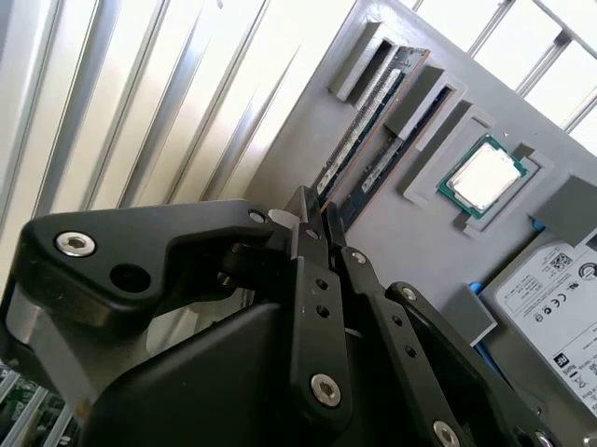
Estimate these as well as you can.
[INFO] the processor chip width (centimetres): 3.6
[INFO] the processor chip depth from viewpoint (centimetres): 19.9
